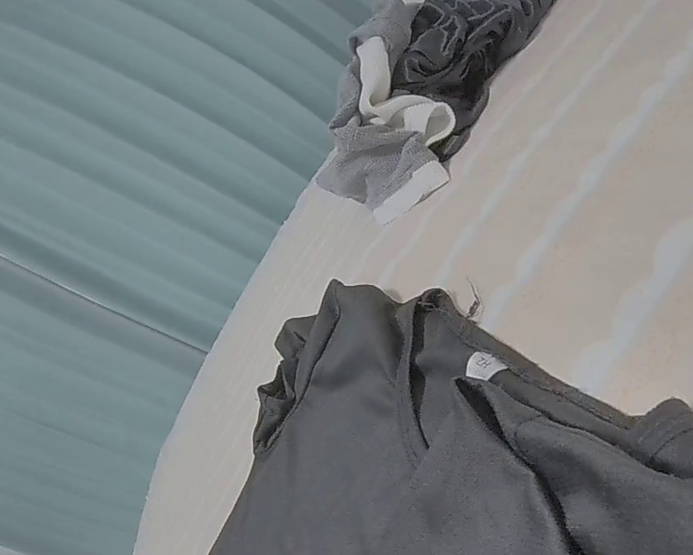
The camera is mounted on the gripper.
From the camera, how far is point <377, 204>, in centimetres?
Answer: 45.5 centimetres
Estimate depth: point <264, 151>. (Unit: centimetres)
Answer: 162.6 centimetres
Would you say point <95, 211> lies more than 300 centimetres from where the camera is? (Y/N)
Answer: N
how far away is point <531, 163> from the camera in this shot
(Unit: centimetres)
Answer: 26.8 centimetres
